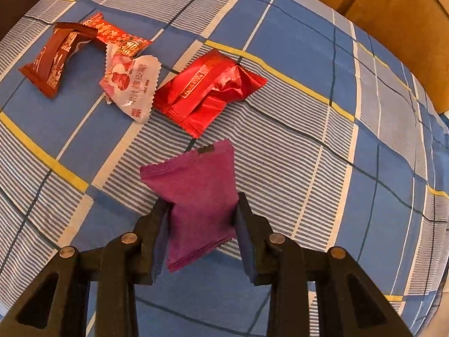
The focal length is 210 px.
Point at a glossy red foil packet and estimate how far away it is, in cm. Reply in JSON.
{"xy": [207, 90], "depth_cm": 14.0}
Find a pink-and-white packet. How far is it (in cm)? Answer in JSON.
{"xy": [133, 85], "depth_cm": 12.9}
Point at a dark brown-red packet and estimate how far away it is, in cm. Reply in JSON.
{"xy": [58, 57], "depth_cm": 13.1}
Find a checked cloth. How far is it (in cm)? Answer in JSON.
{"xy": [292, 40], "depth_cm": 19.6}
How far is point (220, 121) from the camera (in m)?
0.152
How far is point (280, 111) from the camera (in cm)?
16.3
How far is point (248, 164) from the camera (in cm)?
14.3
